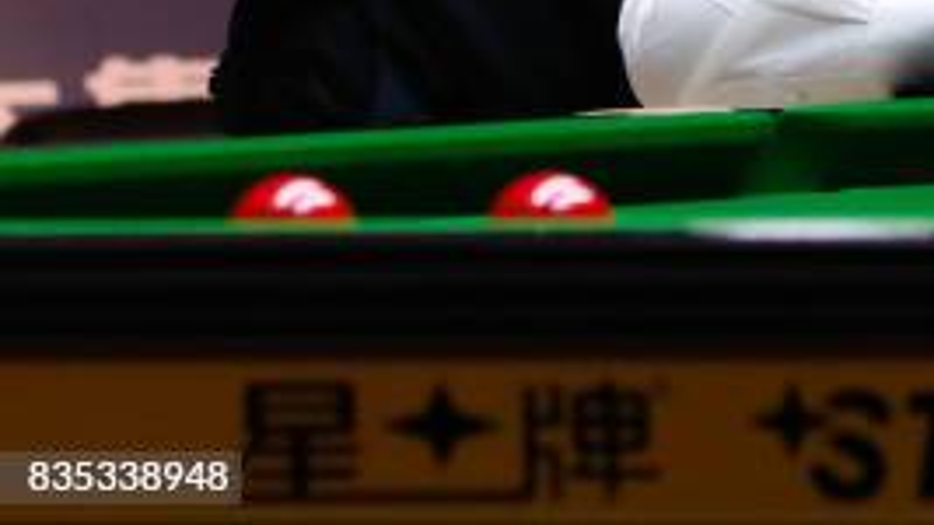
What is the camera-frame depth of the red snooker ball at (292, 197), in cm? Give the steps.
Opposite edges: (231, 208), (354, 208)
True size across the line of sight ≈ 5.5 cm
Size in the image = 354 - 231 = 123 px
Focal length ≈ 17350 px
Depth = focal length × true size / size in the image = 17350 × 5.5 / 123 = 775.8 cm
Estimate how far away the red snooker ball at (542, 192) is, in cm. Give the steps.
Opposite edges: (489, 207), (612, 207)
True size across the line of sight ≈ 5.5 cm
Size in the image = 612 - 489 = 123 px
Depth = focal length × true size / size in the image = 17350 × 5.5 / 123 = 775.8 cm
